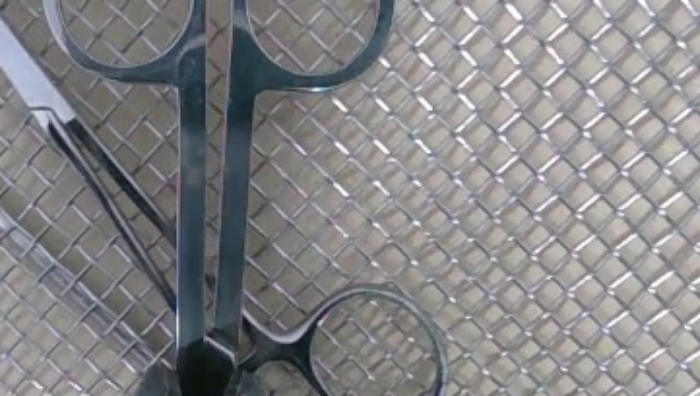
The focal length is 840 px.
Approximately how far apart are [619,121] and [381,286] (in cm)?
4.9

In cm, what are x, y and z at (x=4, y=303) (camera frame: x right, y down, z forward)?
(-6.4, 1.9, 14.9)

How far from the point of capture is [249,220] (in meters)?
0.149

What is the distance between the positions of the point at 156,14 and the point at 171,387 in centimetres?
6.3

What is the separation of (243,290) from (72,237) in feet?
0.107

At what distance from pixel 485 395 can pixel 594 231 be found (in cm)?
3.5

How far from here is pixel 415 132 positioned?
0.486ft

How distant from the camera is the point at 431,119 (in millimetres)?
148

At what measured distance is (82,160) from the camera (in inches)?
5.74

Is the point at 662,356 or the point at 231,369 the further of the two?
the point at 662,356

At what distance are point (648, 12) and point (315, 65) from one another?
0.055 m

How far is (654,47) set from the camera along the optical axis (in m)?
0.149

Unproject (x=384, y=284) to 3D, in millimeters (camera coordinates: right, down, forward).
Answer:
(6, 16, 151)

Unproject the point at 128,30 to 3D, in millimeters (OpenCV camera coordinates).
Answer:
(-38, -29, 144)

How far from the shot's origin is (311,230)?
0.150 m

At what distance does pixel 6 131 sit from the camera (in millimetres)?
145

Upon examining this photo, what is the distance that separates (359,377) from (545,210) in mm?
44

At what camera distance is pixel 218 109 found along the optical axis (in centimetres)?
14.4

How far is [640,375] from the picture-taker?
156 mm
